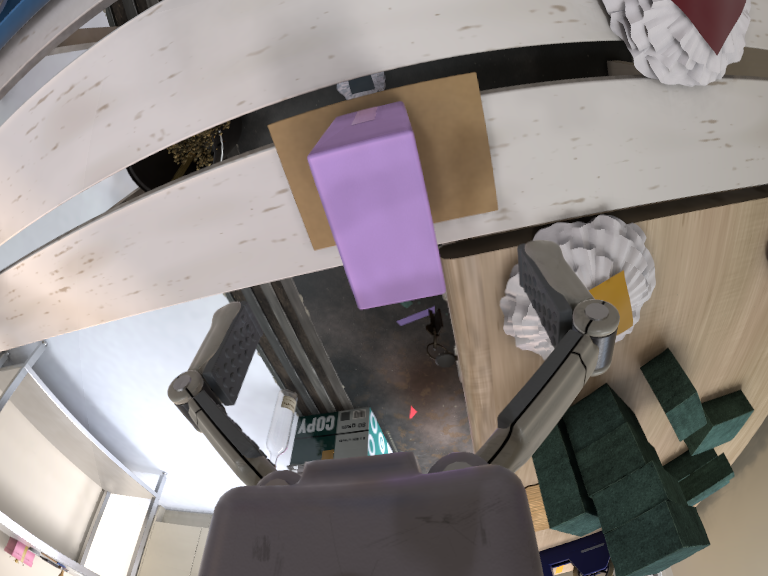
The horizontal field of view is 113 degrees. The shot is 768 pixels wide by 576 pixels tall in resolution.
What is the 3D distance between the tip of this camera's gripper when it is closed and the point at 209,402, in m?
0.07

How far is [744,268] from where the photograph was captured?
295mm

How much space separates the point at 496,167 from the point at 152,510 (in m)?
2.56

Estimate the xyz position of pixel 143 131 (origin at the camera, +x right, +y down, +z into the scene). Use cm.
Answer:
(-17.8, -11.6, 23.5)

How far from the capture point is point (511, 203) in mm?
270

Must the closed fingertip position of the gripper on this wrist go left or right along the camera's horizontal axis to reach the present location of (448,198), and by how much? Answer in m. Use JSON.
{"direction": "right", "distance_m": 0.046}

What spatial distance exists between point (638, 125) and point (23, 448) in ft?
9.23

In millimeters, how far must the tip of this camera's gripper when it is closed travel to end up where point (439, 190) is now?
155

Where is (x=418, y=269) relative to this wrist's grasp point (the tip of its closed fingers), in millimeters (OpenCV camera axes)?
(17, -9, 52)

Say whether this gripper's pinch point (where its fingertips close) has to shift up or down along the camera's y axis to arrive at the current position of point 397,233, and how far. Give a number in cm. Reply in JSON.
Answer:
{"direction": "up", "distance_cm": 2.5}

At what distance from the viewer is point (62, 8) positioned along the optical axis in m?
0.17

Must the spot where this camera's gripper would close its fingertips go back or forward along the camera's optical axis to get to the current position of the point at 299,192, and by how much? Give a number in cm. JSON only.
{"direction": "forward", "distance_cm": 13.4}

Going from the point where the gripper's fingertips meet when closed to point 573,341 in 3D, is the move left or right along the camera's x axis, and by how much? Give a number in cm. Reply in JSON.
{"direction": "right", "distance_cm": 4.4}

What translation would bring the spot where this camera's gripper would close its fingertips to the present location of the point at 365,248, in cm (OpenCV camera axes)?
(-0.7, -1.9, 4.6)

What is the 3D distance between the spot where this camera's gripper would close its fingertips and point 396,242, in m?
0.05

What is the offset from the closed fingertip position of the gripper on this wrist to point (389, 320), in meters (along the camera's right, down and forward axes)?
(0.019, 0.107, 1.165)

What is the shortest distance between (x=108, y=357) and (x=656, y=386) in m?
1.91

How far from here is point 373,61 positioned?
0.22 m

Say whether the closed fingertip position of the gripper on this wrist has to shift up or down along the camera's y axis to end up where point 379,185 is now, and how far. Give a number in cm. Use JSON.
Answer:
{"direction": "up", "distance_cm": 4.3}

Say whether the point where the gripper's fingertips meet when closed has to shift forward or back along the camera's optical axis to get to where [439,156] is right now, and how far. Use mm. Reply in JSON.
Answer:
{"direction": "forward", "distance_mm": 119}
